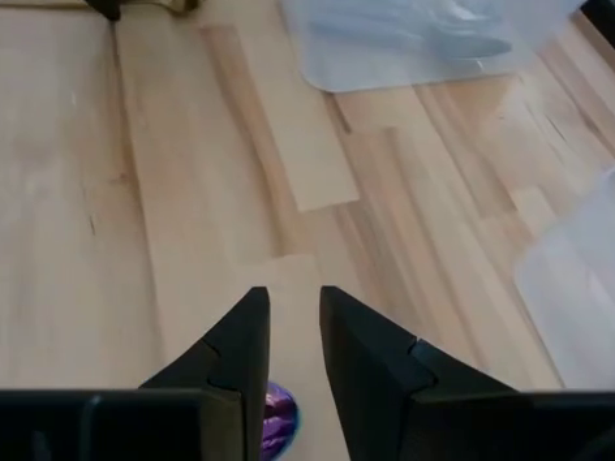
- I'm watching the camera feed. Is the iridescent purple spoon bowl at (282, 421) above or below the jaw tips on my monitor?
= below
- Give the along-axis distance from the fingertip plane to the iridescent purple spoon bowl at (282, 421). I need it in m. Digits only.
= 0.047
